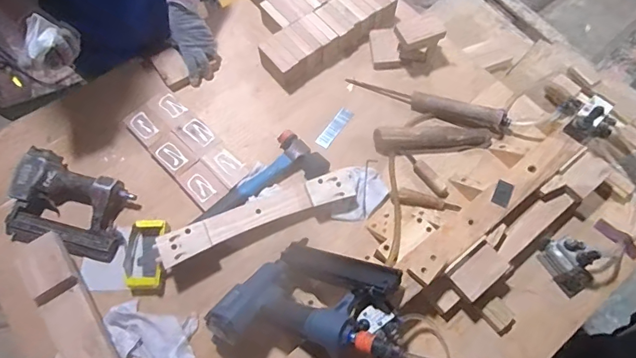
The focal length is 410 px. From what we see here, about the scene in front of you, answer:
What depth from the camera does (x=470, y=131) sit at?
84.4 centimetres

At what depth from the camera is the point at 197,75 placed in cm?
93.3

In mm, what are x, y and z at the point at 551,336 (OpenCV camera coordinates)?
(407, 276, 717)

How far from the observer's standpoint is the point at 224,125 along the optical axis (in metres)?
0.887

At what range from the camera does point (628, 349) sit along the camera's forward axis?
0.860m

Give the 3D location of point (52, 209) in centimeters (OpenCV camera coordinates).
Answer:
(-53.4, 6.2, 82.8)

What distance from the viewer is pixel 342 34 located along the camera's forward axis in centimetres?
94.5

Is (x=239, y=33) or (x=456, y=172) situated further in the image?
(x=239, y=33)

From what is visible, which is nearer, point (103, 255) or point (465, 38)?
point (103, 255)

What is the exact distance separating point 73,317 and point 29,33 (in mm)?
476

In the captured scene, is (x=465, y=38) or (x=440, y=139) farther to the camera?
(x=465, y=38)

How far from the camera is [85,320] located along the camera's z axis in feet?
2.192

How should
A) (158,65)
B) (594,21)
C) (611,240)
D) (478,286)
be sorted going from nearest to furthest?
(478,286), (611,240), (158,65), (594,21)

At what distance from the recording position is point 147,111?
899 mm

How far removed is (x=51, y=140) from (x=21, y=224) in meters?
0.202

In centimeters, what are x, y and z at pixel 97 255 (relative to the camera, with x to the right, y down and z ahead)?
(-42.5, 14.7, 79.1)

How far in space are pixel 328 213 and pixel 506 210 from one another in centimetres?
32.7

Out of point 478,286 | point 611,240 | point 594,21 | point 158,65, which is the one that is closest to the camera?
point 478,286

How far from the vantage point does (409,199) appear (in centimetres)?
81.2

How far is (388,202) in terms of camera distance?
32.36 inches

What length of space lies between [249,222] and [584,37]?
201.7 cm

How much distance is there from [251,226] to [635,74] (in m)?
1.935

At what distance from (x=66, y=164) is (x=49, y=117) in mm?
135
